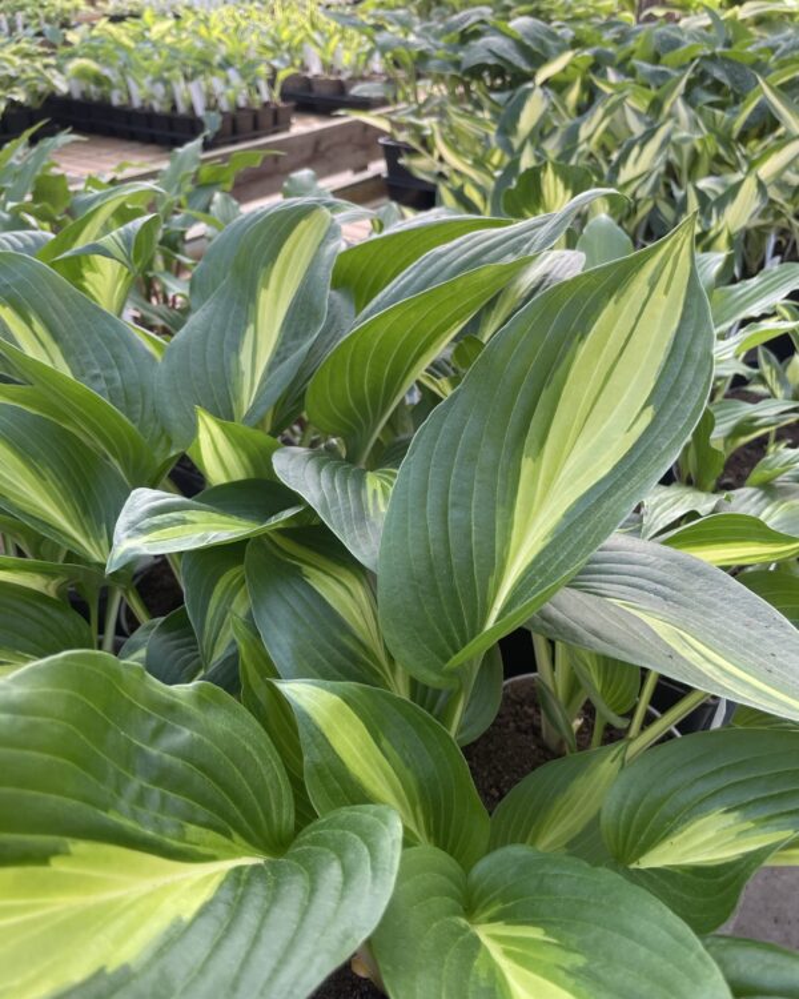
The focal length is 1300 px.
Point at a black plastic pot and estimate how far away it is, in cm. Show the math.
Pixel: (659, 699)
Edge pixels: (500, 646), (729, 718)
Apparent size = √((729 - 500)² + (718 - 646)²) = 240 px
Physical size ≈ 14.9 cm
Depth = focal length · physical size / apparent size = 1300 · 14.9 / 240 = 80.7 cm
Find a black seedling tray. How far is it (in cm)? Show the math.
Pixel: (164, 121)
Edge pixels: (41, 111), (289, 127)
Apparent size = √((289 - 41)² + (127 - 111)²) = 249 px
Physical size ≈ 43.2 cm
Depth = focal length · physical size / apparent size = 1300 · 43.2 / 249 = 225.5 cm
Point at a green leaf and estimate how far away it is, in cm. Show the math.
Pixel: (542, 452)
Edge pixels: (394, 652), (690, 228)
Apparent size = √((690 - 394)² + (652 - 228)²) = 517 px
Physical size ≈ 22.3 cm
Depth = focal length · physical size / apparent size = 1300 · 22.3 / 517 = 56.1 cm
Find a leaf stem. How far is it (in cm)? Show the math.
Pixel: (666, 722)
Edge pixels: (627, 754), (703, 691)
Apparent size = √((703 - 627)² + (754 - 691)²) = 99 px
Physical size ≈ 5.2 cm
Depth = focal length · physical size / apparent size = 1300 · 5.2 / 99 = 68.3 cm
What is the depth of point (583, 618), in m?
0.56
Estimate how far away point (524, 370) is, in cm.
56.5
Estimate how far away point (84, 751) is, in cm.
47.6
